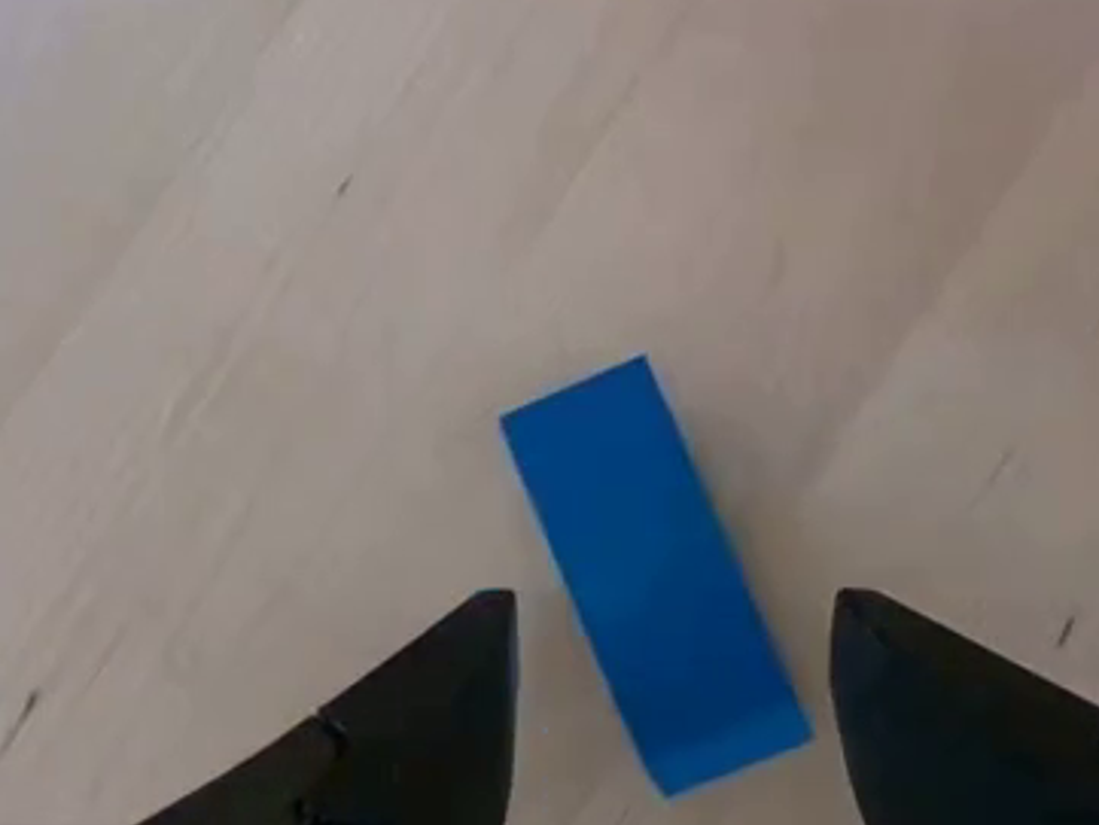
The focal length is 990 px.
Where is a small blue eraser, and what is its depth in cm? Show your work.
Pixel: (656, 576)
Opposite edges: (570, 388), (738, 773)
Apparent span = sqrt((738 - 570)**2 + (773 - 388)**2) = 420 px
True span ~ 4.8 cm
Depth = focal length * true span / apparent span = 990 * 4.8 / 420 = 11.3 cm
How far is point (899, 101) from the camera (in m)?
0.123
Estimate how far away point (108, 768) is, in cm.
12.7
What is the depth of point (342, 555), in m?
0.126
